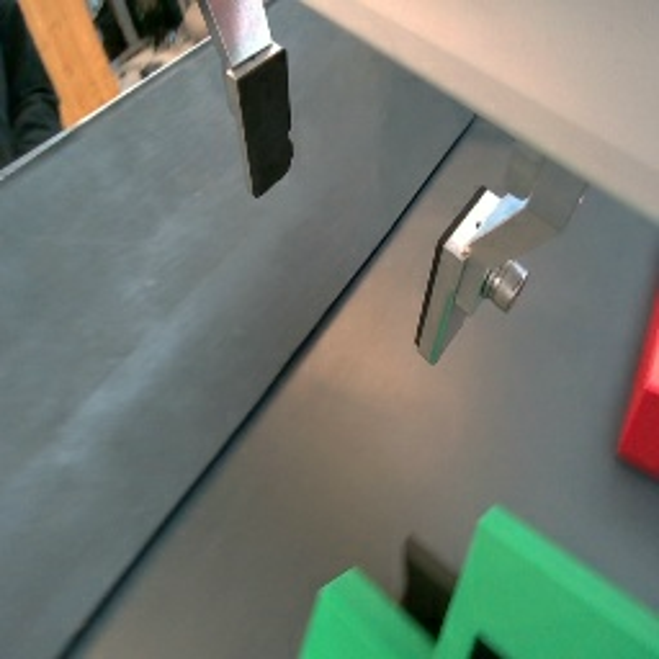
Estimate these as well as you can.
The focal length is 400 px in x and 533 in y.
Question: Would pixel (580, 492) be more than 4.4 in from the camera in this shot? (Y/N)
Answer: Y

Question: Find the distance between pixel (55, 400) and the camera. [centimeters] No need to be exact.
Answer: 26 cm

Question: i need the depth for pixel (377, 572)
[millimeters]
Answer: 233 mm

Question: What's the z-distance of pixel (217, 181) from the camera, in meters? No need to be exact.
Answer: 0.34 m

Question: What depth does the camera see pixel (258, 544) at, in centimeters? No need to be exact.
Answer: 25 cm

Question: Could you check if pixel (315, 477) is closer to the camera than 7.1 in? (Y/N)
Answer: N

